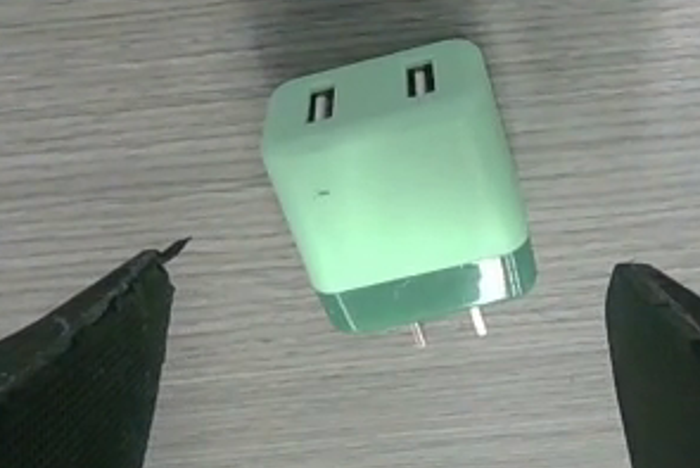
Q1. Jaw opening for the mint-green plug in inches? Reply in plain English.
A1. My estimate is 1.6 inches.

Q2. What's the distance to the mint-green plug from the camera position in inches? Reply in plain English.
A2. It's about 6.2 inches away.

